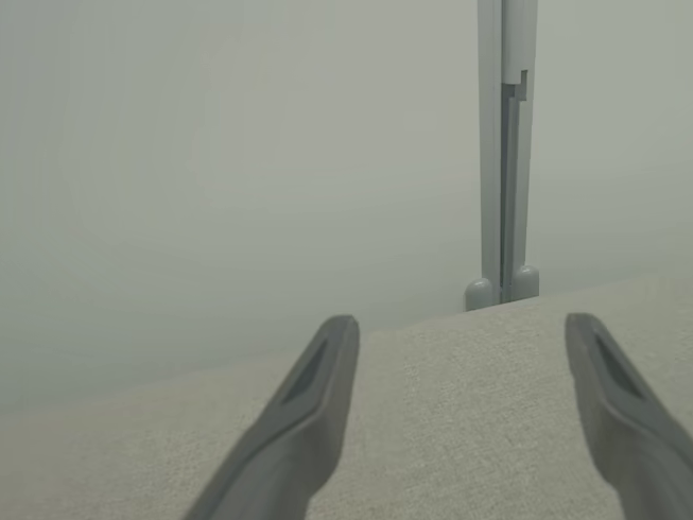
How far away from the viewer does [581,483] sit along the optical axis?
215mm

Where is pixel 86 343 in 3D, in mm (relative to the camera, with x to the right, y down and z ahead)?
(-277, 92, 636)

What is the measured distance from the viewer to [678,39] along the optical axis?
609 mm

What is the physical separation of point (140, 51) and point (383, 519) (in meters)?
0.487

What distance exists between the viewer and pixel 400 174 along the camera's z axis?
2.049ft

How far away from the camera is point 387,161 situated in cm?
61.6

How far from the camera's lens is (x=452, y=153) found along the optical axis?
2.051 feet

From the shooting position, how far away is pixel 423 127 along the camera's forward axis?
61.0cm

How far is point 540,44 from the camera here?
23.50 inches

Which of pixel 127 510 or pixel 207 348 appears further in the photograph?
pixel 207 348

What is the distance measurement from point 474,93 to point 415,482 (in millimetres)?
490

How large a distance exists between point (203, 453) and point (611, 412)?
0.257 m

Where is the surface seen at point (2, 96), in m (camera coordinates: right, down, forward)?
(-0.299, -0.145, 0.540)

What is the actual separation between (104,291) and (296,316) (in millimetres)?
201

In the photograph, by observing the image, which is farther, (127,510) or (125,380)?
(125,380)

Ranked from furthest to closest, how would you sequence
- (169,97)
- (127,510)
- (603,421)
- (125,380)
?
(125,380), (169,97), (127,510), (603,421)

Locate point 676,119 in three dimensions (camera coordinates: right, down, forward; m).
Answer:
(0.454, -0.201, 0.650)

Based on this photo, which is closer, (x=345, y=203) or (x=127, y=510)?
(x=127, y=510)

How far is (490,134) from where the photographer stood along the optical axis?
0.626 meters

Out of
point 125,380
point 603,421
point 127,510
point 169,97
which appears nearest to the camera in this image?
point 603,421

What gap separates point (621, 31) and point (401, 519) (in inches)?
24.99

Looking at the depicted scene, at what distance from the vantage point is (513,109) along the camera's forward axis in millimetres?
623

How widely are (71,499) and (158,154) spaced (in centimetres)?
37.6
